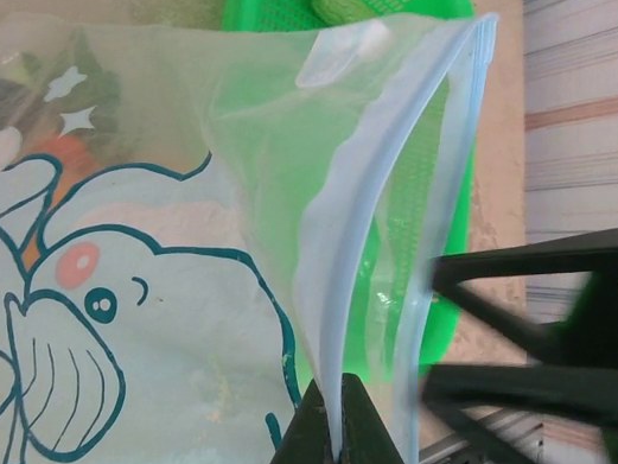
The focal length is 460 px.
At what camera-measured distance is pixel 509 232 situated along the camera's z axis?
692mm

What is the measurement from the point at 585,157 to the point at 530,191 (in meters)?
0.101

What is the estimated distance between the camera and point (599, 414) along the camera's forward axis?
0.356 feet

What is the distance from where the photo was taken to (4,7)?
0.284 metres

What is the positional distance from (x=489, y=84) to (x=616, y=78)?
0.212 m

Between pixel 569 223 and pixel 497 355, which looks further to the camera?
pixel 569 223

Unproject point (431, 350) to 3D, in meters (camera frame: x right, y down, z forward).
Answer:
(0.108, 0.105, 0.403)

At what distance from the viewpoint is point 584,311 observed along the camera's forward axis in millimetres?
169

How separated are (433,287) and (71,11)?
0.291 metres

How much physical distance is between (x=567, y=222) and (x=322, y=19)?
1.782 feet

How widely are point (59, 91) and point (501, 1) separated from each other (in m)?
0.655

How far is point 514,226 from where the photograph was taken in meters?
0.704

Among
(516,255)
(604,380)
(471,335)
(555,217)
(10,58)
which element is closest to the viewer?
(604,380)

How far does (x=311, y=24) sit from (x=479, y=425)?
39.9 cm

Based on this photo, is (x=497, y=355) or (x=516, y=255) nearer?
(x=516, y=255)

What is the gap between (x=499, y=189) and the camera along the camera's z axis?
26.52 inches

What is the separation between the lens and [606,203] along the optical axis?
69.3 centimetres

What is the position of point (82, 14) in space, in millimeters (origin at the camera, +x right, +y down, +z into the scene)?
(-150, -144, 311)

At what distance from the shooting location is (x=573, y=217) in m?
0.730

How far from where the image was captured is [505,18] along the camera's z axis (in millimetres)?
699

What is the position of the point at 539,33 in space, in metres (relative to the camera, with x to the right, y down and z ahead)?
(0.395, -0.340, 0.774)

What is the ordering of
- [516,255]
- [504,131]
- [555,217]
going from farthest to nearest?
[555,217]
[504,131]
[516,255]

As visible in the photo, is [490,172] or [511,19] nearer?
[490,172]
